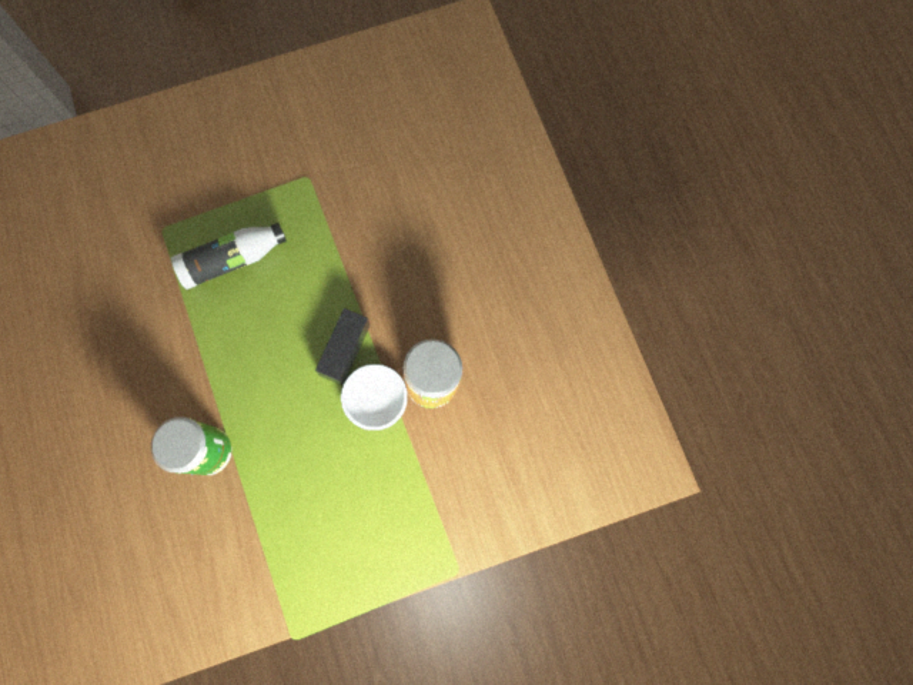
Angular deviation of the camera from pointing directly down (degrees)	14°
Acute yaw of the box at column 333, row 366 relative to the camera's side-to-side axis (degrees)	68°
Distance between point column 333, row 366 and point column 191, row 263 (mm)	247 mm
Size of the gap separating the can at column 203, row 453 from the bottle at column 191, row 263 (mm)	197 mm
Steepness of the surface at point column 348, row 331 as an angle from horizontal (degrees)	0°
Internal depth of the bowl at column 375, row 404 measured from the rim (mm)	23 mm
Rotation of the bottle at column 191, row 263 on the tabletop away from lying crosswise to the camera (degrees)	24°
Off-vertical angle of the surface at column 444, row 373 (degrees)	90°
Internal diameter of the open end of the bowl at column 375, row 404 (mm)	82 mm
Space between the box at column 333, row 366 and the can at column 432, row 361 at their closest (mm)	75 mm
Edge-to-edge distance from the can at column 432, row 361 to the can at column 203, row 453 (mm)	252 mm
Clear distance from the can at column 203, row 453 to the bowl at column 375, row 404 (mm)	162 mm
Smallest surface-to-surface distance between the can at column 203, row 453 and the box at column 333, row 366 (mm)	149 mm
